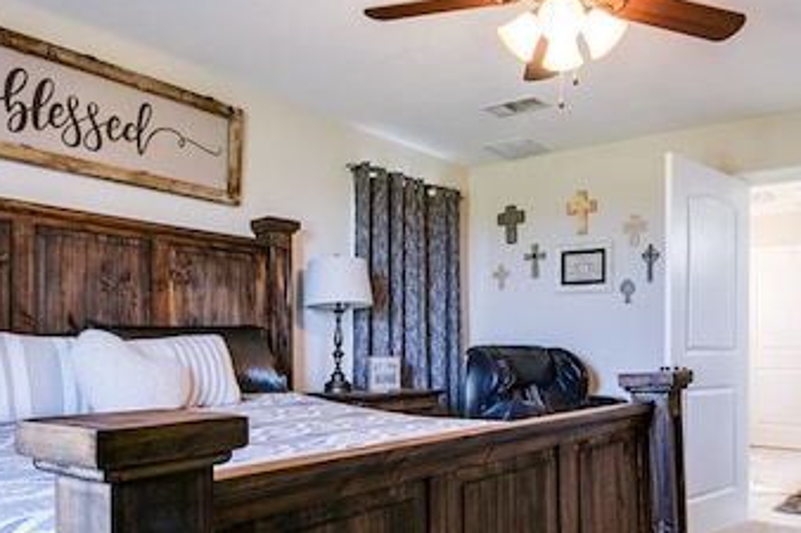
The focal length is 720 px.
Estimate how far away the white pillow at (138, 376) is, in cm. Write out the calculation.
Edges: (72, 372), (189, 373)
Real size ≈ 36.2 cm
Apparent size = sqrt((189 - 72)^2 + (373 - 372)^2) = 117 px
Distance = focal length * real size / apparent size = 720 * 36.2 / 117 = 222.8 cm
